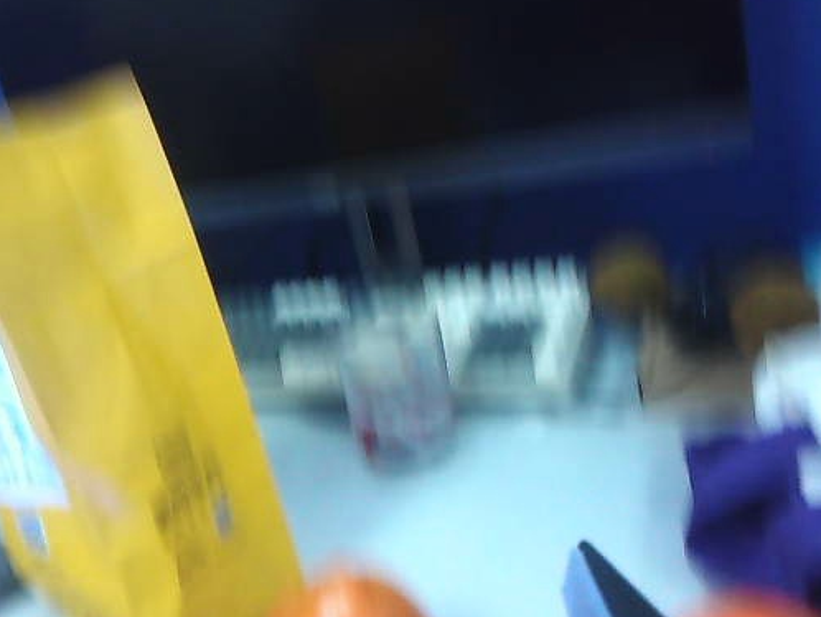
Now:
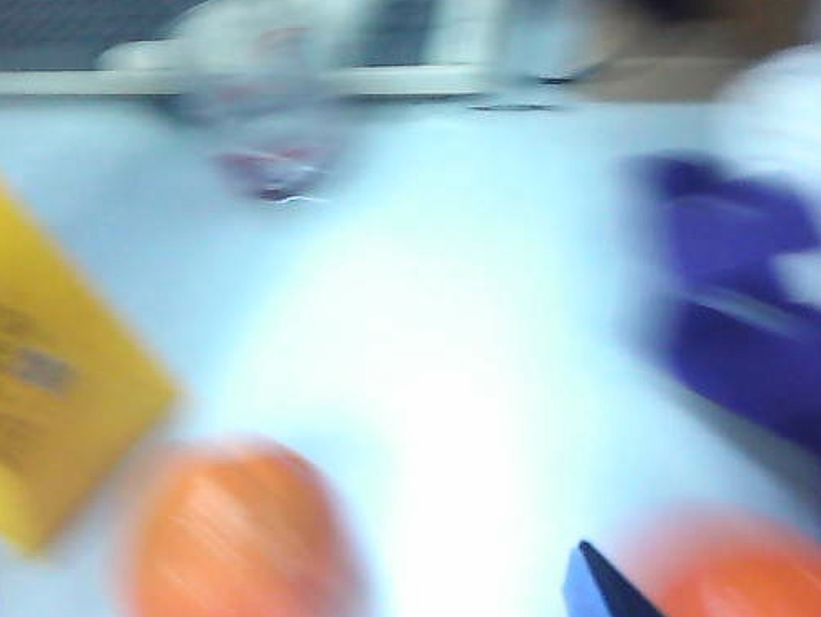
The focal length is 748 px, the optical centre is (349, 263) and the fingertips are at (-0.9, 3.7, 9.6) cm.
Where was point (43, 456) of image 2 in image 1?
[200, 583]
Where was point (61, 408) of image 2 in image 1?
[223, 549]
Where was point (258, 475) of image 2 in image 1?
[369, 587]
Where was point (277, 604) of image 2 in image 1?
out of view
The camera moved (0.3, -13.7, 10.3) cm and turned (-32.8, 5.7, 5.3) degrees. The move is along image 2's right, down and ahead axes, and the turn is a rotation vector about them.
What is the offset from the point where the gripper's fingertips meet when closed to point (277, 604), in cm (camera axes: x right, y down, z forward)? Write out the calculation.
Match in image 1: out of view, so can't triangulate
Depth: about 22.3 cm
Right of the camera = (x - centre x) * depth / focal length = (277 - 349) * 22.3 / 748 = -2.1 cm
Down from the camera = (y - centre y) * depth / focal length = (604 - 263) * 22.3 / 748 = 10.2 cm
From the fingertips = (right, down, depth) - fingertips = (-2.1, 10.2, 22.3) - (-0.9, 3.7, 9.6) = (-1.2, 6.5, 12.7) cm
Between the fingers? no
